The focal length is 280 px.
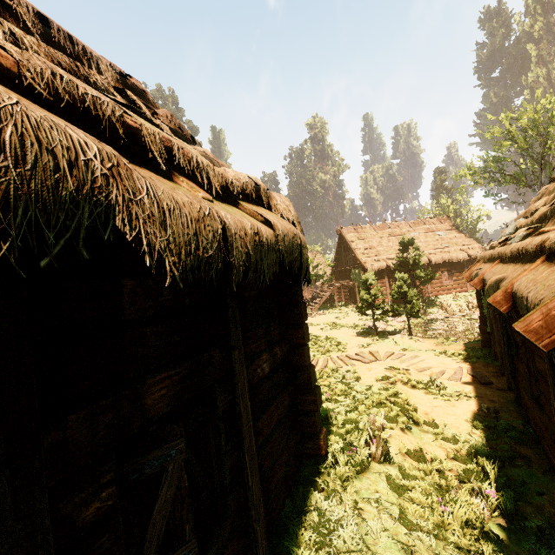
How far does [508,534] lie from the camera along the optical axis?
3913 mm

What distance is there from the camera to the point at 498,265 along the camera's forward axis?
23.6 ft

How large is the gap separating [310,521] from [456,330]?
18586 mm

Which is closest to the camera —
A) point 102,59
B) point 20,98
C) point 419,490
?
point 20,98

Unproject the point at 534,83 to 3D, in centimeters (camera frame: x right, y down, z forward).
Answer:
(5773, -4352, 6252)

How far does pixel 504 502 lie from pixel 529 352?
9.93 ft

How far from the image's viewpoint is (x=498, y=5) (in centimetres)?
7540

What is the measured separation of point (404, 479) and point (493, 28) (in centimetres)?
11612

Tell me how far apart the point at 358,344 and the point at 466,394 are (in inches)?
253

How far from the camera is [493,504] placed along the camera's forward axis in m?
4.18

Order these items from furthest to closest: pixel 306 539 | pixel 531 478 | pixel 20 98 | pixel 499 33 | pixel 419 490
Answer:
pixel 499 33, pixel 531 478, pixel 419 490, pixel 306 539, pixel 20 98

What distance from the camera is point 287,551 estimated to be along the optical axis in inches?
127

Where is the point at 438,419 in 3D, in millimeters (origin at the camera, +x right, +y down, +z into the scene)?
(4097, 3608, 7073)

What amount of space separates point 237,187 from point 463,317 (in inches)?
888

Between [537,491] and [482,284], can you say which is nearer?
[537,491]

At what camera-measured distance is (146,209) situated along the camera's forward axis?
4.17ft

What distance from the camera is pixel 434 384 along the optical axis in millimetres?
8714

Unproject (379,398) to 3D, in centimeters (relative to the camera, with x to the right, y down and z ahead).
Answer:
(265, 315, 723)

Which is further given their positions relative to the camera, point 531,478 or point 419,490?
point 531,478

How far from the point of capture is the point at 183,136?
451 cm

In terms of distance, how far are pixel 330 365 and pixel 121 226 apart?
410 inches

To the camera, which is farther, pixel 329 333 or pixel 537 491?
pixel 329 333

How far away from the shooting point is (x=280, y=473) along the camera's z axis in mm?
3859
